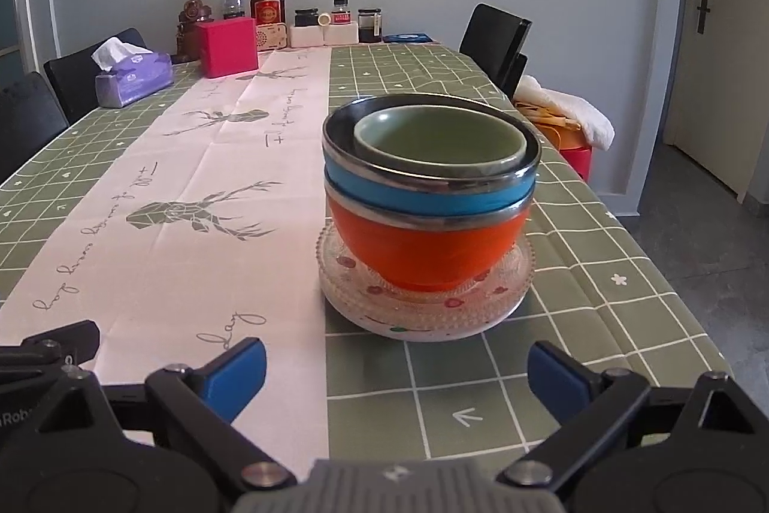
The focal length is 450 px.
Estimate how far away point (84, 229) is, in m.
0.38
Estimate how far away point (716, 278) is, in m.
1.49
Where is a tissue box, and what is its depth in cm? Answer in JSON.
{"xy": [137, 75], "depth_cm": 76.1}
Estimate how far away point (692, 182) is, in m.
2.19
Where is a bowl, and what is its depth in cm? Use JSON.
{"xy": [417, 252], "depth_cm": 24.1}
